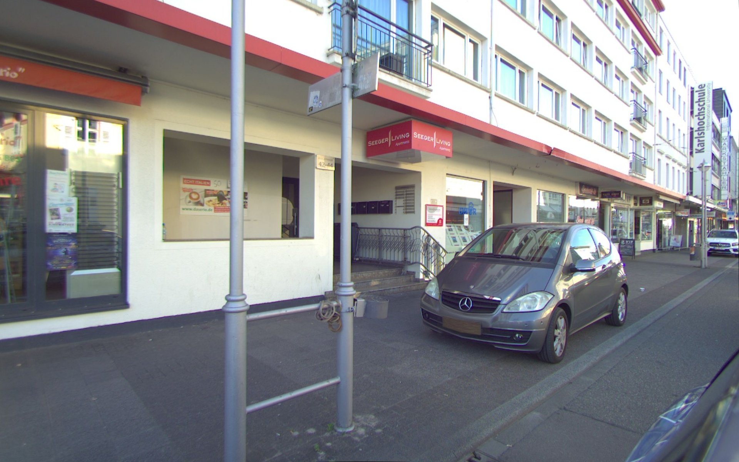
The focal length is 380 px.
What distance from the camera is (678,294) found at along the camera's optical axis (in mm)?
8811

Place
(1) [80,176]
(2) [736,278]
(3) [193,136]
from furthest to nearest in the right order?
(2) [736,278] > (3) [193,136] > (1) [80,176]

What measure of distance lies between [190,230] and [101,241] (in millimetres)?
2481

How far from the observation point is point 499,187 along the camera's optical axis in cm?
1400

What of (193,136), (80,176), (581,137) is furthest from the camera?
(581,137)

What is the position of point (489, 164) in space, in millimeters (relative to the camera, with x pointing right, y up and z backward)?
(3618, 1747, -11095)

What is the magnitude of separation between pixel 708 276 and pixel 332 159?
42.7 feet

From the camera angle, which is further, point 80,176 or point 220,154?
point 220,154

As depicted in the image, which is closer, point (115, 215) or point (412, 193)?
point (115, 215)

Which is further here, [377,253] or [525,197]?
[525,197]

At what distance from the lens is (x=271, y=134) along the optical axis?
251 inches

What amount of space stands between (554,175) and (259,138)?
1184 centimetres

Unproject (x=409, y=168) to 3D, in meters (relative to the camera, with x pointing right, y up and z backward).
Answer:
(1.05, 1.31, -8.97)

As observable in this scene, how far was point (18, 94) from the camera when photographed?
4272mm

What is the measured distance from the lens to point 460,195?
15.6m

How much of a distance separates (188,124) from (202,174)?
7.43 ft

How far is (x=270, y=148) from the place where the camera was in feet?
22.0

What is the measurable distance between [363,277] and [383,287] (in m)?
0.54

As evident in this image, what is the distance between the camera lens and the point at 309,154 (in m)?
7.11

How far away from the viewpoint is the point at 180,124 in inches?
213

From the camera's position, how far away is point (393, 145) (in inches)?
279

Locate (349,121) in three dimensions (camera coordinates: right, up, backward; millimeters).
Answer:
(-111, 735, -2778)

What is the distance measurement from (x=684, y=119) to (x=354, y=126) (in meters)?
40.0
